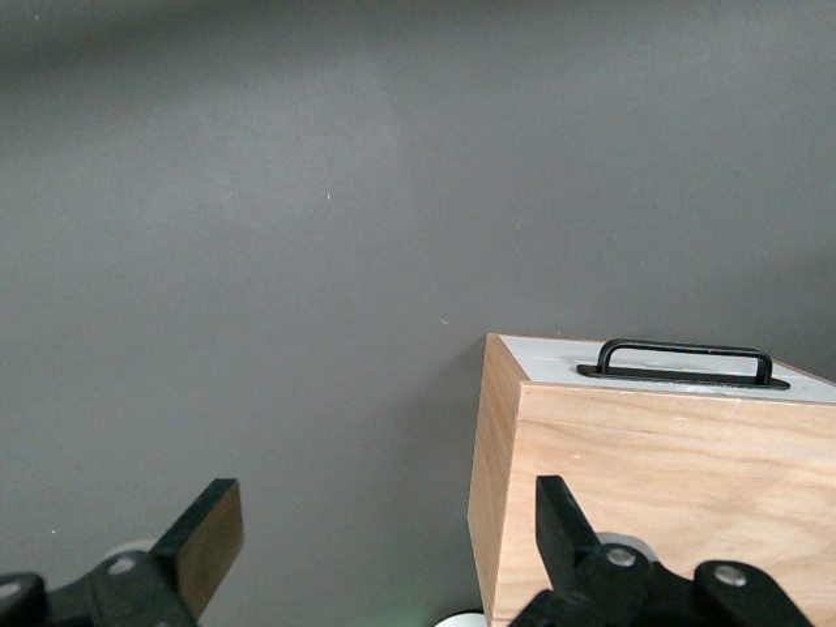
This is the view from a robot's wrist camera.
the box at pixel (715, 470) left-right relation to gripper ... right
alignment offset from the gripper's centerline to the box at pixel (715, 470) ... 0.268 m to the right / 0.095 m down
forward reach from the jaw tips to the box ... 0.271 m
